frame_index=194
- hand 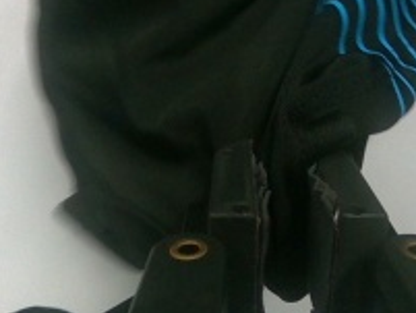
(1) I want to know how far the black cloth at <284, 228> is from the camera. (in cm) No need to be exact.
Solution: 10 cm
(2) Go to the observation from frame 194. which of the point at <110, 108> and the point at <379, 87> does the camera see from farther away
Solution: the point at <110, 108>
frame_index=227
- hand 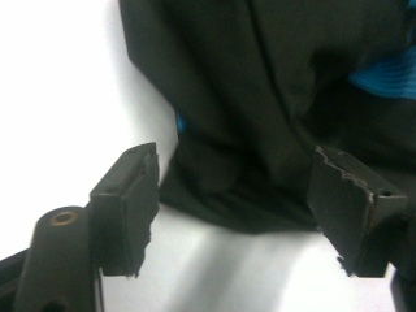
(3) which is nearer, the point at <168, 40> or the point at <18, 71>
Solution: the point at <168, 40>
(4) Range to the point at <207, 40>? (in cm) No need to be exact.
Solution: 14 cm
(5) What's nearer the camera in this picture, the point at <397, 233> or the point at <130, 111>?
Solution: the point at <397, 233>
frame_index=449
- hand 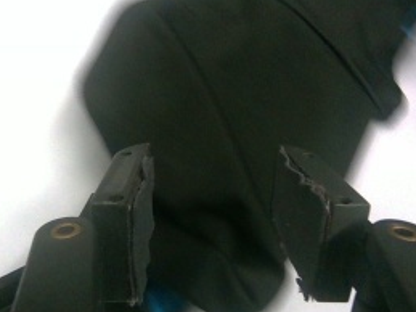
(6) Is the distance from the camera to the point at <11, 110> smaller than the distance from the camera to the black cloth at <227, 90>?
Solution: yes
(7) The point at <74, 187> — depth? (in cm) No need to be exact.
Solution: 19 cm
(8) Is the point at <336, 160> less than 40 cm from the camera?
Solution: yes
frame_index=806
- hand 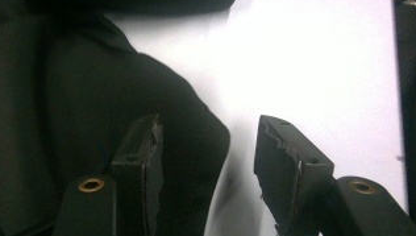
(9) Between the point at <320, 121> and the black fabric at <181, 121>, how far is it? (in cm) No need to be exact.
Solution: 6 cm
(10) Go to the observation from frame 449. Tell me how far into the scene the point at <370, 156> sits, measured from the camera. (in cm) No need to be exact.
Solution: 24 cm
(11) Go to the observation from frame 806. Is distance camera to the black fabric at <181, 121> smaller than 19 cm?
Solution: yes
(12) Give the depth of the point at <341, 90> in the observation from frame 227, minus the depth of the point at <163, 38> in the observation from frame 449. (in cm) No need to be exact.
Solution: -6 cm
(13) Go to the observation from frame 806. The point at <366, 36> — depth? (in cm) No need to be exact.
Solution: 15 cm
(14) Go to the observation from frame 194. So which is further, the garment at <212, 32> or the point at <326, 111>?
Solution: the garment at <212, 32>
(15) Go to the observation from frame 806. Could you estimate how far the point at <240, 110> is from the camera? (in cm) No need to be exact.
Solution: 13 cm
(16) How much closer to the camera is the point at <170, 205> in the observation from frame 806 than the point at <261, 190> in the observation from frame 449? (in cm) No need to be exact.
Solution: 11 cm
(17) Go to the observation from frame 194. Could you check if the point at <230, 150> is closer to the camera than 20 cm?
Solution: yes
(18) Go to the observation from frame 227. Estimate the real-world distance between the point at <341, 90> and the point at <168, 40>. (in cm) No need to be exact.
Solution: 12 cm
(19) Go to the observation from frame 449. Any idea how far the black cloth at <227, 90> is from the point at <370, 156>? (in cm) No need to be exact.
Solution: 11 cm
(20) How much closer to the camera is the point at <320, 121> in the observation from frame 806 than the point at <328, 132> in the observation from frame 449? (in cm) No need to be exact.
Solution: 11 cm
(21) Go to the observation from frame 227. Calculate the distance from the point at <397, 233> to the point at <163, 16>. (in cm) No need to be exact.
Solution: 14 cm
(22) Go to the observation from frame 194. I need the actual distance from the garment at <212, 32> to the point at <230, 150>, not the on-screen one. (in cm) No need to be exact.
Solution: 5 cm
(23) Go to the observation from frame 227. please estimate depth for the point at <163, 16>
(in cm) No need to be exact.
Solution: 15 cm
